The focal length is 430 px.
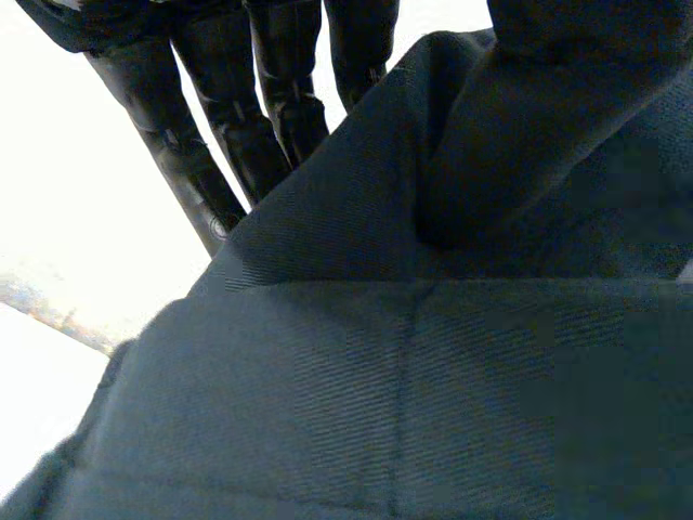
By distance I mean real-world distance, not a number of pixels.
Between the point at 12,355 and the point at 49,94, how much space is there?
0.268m

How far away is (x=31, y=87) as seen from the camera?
0.424 m

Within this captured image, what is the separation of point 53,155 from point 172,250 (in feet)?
0.507

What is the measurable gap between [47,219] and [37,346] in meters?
0.136

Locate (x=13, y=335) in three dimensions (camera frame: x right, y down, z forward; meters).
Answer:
(-0.349, 0.075, 0.440)

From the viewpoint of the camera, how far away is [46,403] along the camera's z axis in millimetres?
439

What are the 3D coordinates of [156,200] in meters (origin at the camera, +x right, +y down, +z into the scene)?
(-0.220, -0.072, 0.487)

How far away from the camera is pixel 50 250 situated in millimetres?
465

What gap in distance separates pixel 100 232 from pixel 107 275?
0.168 feet

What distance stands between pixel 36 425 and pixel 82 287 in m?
0.150

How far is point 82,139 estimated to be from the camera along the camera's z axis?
44.9cm

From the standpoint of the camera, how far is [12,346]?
1.418 feet

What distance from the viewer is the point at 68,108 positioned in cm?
43.8

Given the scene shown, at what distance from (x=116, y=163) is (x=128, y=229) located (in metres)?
0.074

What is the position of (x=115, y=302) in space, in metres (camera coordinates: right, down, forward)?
(-0.275, 0.046, 0.500)

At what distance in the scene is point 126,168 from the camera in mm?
469

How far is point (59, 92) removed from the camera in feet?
1.418

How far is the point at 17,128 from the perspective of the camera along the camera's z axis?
42.8 cm
